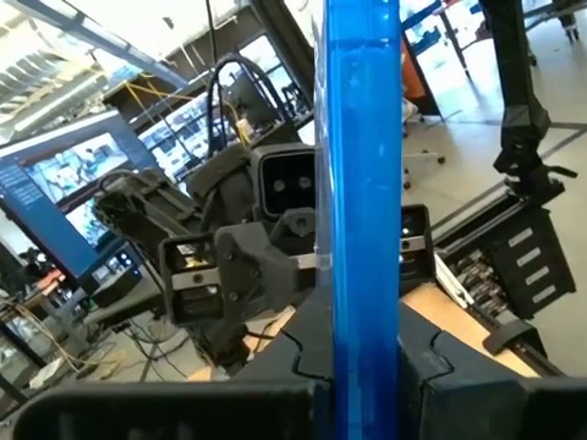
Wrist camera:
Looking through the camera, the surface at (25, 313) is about 377.1cm away.
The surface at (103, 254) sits 119.4cm from the camera.
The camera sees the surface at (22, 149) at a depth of 107.1cm.
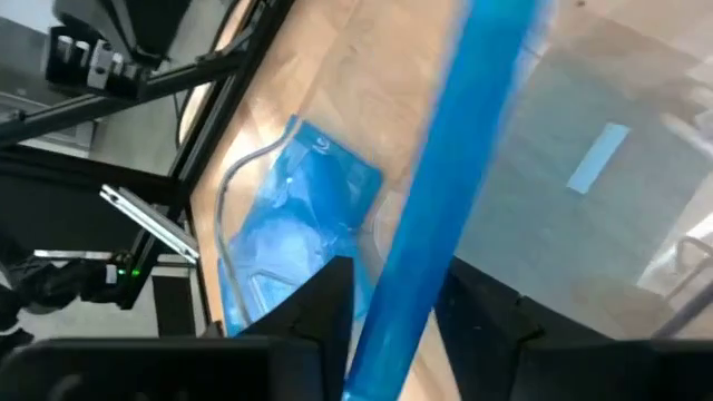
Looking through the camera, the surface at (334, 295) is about 7.5cm away.
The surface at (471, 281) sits 8.2cm from the camera.
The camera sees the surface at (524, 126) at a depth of 19.1cm.
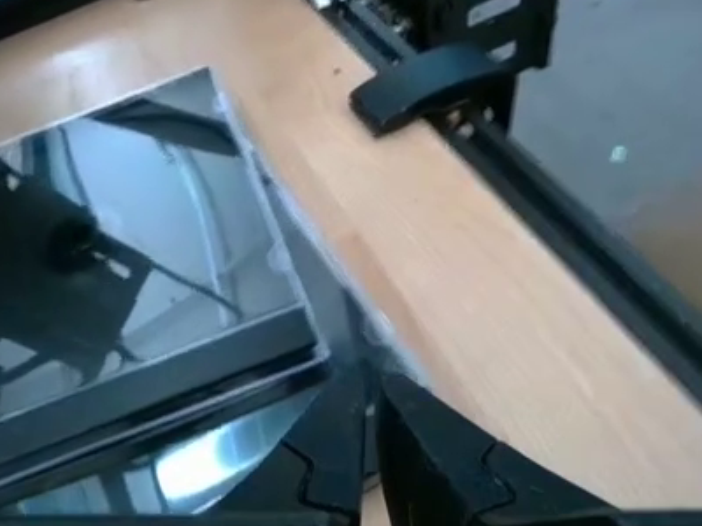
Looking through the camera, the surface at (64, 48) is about 30.3cm away.
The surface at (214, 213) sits 18.5cm from the camera.
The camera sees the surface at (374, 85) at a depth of 22.4cm.
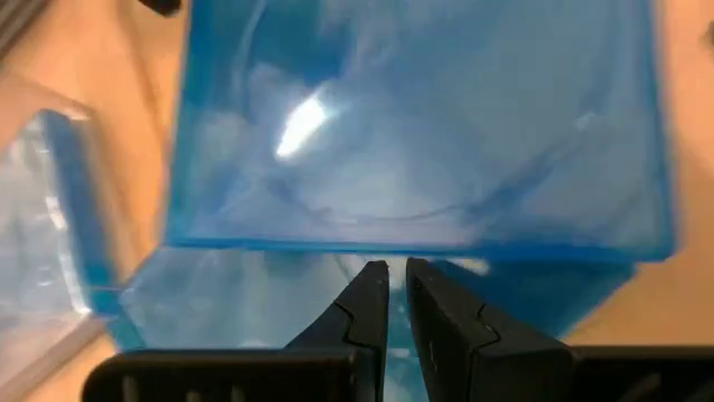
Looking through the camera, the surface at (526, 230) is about 11.2cm away.
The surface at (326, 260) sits 13.0cm from the camera.
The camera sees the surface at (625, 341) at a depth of 10.7cm.
